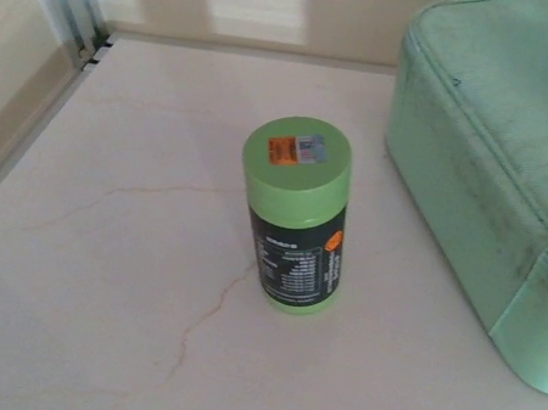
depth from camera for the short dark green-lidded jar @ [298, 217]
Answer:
8.5 inches
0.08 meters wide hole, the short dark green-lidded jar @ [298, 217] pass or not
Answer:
Yes
